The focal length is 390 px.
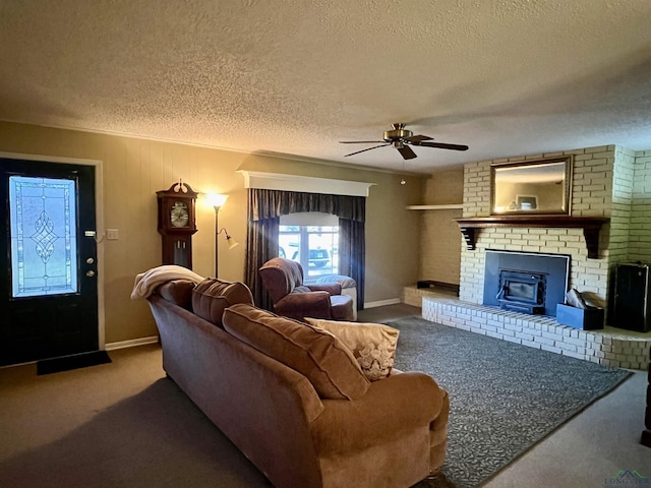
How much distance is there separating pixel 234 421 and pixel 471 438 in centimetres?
150

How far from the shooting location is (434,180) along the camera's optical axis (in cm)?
672

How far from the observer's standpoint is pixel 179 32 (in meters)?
1.90

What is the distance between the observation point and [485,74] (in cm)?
235

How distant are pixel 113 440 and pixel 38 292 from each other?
6.81ft

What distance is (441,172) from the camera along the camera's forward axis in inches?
258

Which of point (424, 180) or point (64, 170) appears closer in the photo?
point (64, 170)

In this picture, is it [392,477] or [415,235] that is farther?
[415,235]

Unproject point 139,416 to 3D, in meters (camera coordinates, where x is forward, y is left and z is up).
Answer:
(2.71, 1.30, -1.21)

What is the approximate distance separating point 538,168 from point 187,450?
16.0 ft

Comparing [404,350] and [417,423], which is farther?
[404,350]

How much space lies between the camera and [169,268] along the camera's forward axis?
3307 mm

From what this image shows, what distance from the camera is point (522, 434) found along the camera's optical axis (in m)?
2.53

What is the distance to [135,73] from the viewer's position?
243 centimetres

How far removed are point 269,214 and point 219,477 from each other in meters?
3.42

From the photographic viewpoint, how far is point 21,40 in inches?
78.5

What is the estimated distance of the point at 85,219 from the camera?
389 cm

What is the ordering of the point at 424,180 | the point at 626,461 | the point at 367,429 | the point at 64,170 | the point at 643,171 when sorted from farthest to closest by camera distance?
1. the point at 424,180
2. the point at 643,171
3. the point at 64,170
4. the point at 626,461
5. the point at 367,429

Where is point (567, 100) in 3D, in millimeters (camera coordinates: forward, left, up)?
(2793, -1747, 1041)

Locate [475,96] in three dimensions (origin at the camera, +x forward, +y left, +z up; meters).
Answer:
(2.75, -1.07, 1.06)

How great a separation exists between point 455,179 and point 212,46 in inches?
202

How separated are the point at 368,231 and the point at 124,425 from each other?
4.41 meters

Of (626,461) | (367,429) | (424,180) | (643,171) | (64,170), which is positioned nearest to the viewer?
(367,429)
